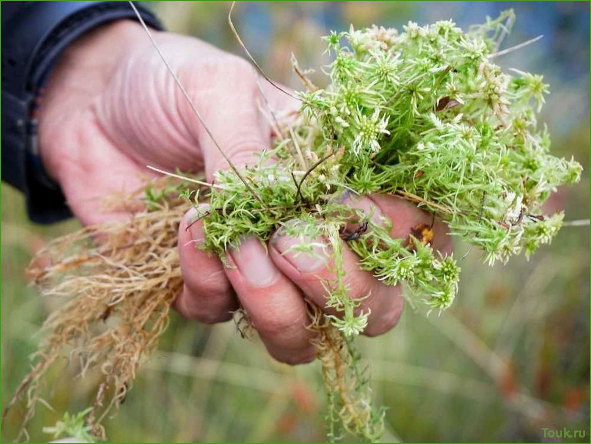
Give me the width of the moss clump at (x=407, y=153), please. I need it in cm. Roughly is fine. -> 11
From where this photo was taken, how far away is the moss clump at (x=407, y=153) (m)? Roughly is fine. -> 0.26
